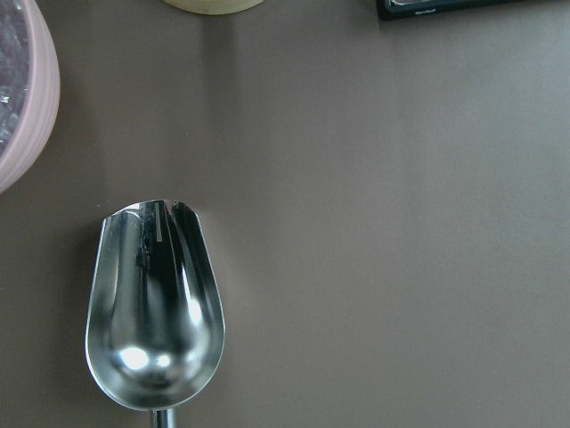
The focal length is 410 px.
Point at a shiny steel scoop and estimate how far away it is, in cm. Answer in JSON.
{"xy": [155, 334], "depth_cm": 30.9}
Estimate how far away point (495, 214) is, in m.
0.338
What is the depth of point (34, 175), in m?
0.319
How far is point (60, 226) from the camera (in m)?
0.322
